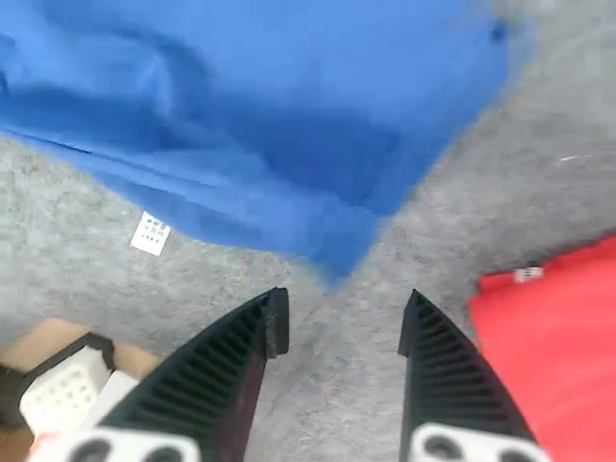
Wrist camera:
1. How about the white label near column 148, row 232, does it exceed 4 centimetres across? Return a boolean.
false
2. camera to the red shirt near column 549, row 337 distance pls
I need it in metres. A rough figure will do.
The red shirt near column 549, row 337 sits about 0.20 metres away.
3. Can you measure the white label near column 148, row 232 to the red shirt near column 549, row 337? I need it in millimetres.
198 millimetres
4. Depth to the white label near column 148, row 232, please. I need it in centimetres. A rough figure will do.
About 21 centimetres from the camera.
